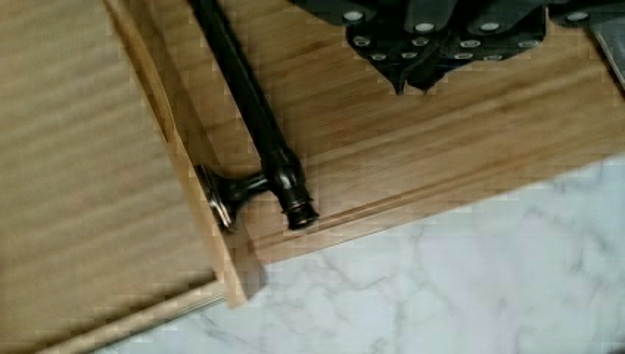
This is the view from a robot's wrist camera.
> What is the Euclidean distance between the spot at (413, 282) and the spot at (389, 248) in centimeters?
3.4
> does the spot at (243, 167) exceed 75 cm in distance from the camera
No
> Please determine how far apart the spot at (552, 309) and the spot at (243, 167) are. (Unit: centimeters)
28.4
